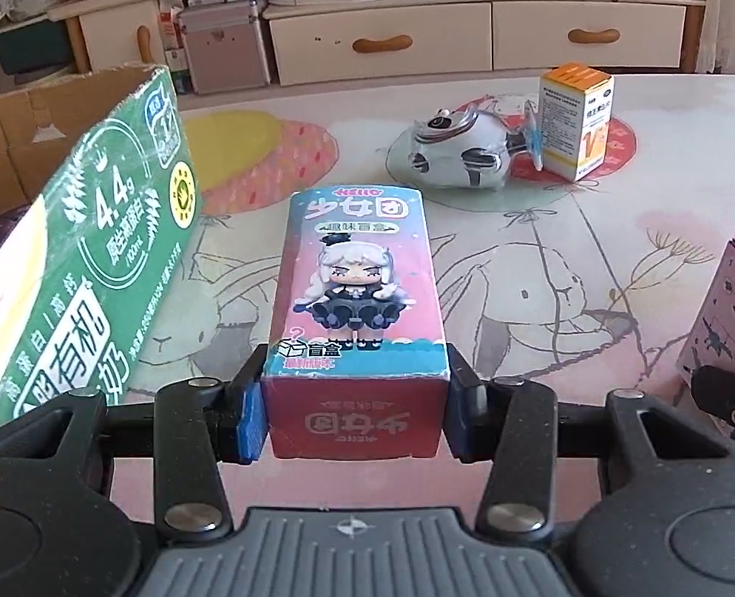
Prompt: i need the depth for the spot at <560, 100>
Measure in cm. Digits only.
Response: 27.3

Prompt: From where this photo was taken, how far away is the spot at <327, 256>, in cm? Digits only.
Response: 14.4

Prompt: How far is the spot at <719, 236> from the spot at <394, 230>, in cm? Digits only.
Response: 19.7

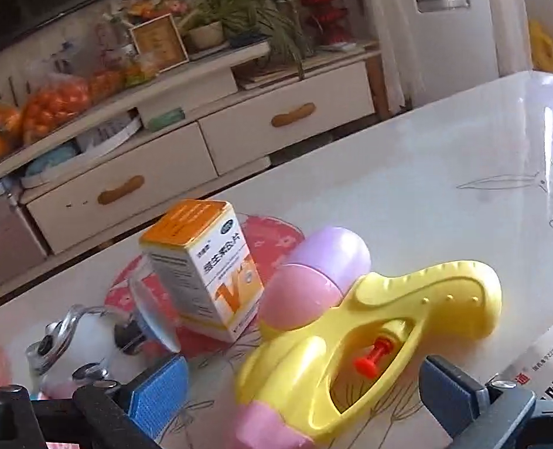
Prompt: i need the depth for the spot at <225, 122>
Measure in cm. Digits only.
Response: 120.0

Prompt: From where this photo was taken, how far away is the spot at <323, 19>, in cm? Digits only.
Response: 134.0

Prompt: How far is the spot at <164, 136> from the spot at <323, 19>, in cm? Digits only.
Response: 66.3

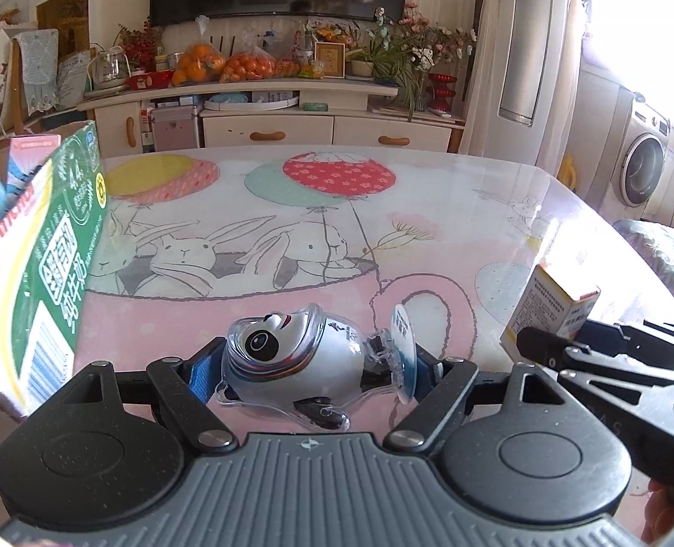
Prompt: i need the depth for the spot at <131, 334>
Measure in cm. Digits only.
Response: 15.2

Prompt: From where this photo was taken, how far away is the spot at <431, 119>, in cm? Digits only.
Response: 126.4

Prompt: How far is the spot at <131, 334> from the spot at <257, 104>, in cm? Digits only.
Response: 120.2

